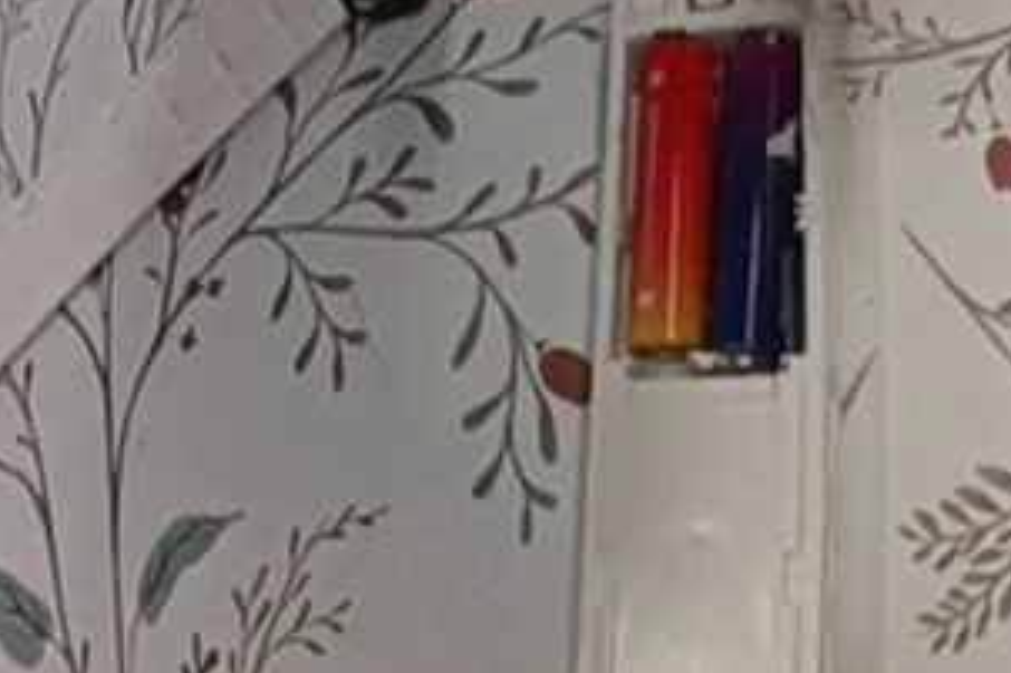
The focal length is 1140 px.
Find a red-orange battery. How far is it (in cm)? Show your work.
Position in the image: (674, 68)
Edge pixels: (626, 194), (710, 197)
Size in pixels = √((710 - 626)² + (197 - 194)²) = 84 px
Real size ≈ 1.1 cm
Depth = focal length · real size / size in pixels = 1140 · 1.1 / 84 = 14.9 cm
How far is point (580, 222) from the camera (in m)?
0.174
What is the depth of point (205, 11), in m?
0.213
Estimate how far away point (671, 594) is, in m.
0.132
